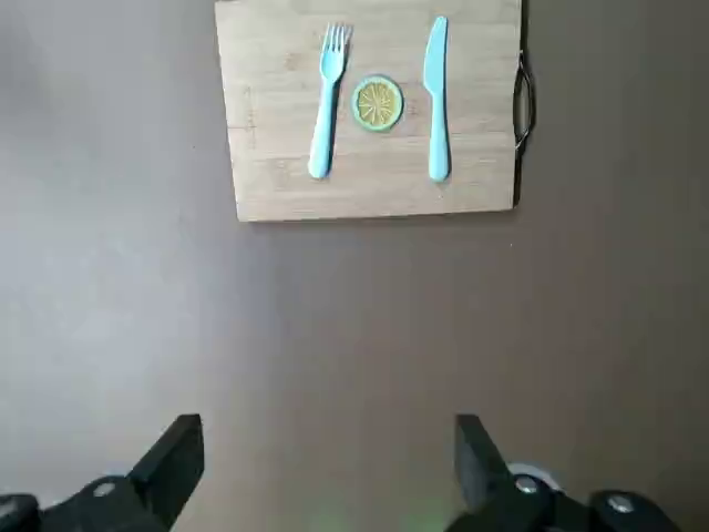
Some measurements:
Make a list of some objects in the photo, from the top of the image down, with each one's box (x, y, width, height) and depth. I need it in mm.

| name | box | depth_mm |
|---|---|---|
| wooden cutting board | [215, 0, 306, 221] | 483 |
| blue knife | [423, 17, 27, 166] | 487 |
| blue fork | [308, 24, 41, 156] | 485 |
| lime slice | [351, 75, 52, 57] | 496 |

